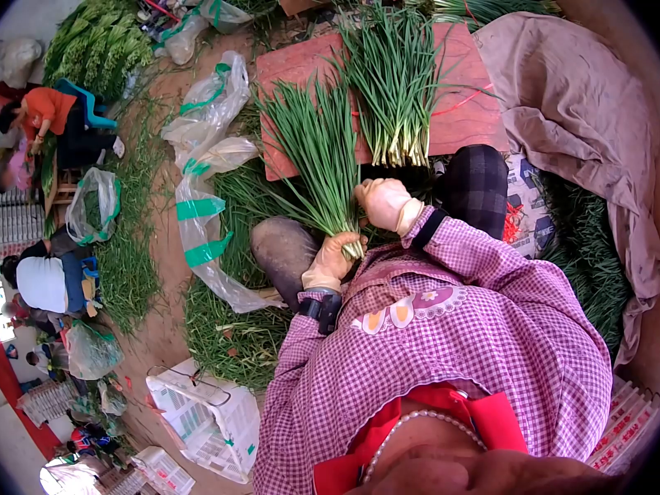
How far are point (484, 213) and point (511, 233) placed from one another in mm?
550

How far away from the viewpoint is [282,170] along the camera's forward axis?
56.6 cm

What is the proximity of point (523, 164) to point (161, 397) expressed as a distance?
1999mm

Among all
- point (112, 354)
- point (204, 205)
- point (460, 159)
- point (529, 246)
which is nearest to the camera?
point (460, 159)

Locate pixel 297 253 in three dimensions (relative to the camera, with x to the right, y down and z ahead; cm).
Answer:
(-6.5, 1.2, 50.4)

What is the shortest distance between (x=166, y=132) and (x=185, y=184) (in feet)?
1.987

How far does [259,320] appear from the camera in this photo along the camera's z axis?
0.804 meters

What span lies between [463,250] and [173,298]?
1.386 meters

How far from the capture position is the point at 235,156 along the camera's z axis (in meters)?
0.693

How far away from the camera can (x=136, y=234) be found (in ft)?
3.986

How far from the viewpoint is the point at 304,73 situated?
52.8 cm

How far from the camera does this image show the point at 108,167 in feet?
3.878

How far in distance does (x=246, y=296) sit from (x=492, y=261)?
626mm

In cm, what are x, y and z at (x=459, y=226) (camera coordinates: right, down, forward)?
(21.0, -3.3, 37.2)

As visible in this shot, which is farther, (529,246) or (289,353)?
(529,246)

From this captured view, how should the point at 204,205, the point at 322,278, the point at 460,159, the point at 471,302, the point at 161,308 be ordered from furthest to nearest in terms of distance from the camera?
the point at 161,308, the point at 204,205, the point at 322,278, the point at 460,159, the point at 471,302

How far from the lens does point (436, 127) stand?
0.488 m

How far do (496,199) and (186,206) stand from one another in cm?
74.4

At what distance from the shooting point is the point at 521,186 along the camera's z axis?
736mm

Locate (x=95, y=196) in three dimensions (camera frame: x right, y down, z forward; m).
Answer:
(-1.642, -0.353, 1.177)

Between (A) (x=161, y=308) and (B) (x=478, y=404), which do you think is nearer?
(B) (x=478, y=404)

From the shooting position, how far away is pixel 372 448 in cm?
15.6
